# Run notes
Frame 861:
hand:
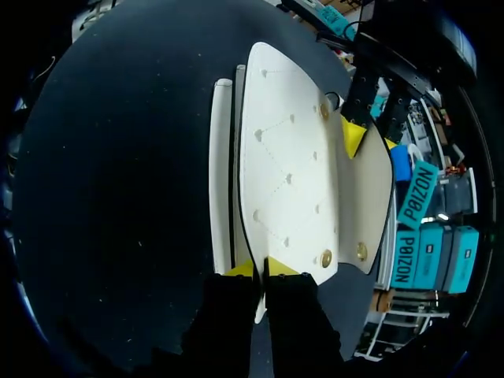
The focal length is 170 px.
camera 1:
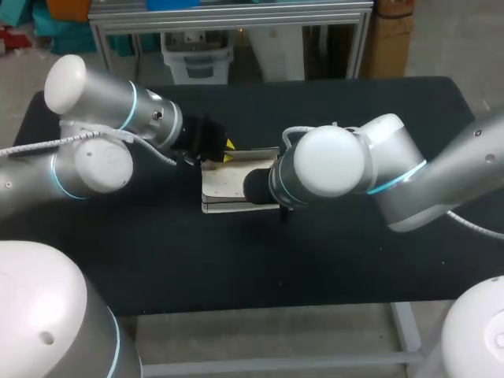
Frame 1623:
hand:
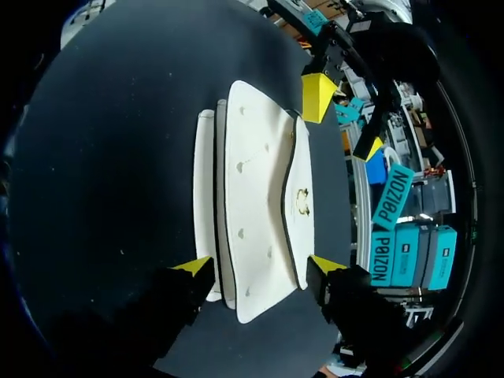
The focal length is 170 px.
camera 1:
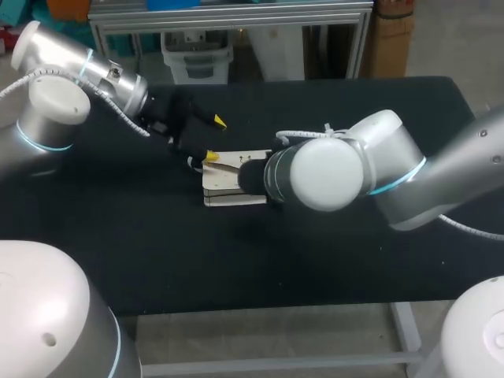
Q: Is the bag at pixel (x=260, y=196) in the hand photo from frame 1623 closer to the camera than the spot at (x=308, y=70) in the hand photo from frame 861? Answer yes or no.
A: Yes.
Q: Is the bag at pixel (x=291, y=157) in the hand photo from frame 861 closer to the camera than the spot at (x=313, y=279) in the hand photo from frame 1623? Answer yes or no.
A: No.
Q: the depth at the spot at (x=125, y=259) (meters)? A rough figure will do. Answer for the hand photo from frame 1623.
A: About 0.10 m.
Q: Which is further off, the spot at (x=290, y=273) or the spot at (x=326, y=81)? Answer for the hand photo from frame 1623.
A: The spot at (x=290, y=273).
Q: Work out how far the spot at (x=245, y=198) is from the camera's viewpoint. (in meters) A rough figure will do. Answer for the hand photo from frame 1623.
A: About 0.12 m.
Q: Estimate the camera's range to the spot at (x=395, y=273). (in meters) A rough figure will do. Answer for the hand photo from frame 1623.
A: About 0.66 m.
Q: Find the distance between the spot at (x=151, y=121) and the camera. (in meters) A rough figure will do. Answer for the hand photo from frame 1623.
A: About 0.12 m.
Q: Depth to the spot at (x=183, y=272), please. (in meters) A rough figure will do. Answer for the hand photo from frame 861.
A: About 0.10 m.
